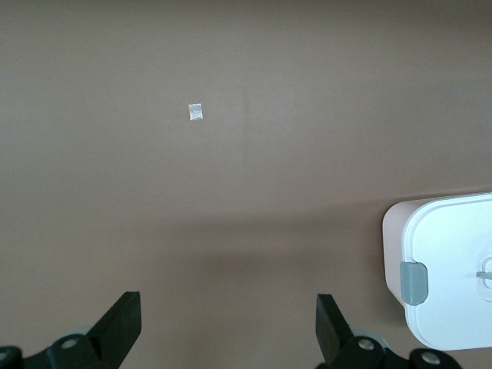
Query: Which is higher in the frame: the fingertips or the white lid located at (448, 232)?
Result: the white lid located at (448, 232)
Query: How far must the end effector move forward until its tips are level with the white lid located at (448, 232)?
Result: 271 mm
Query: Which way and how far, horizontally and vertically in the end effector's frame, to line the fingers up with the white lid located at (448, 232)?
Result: right: 305 mm, then down: 28 mm
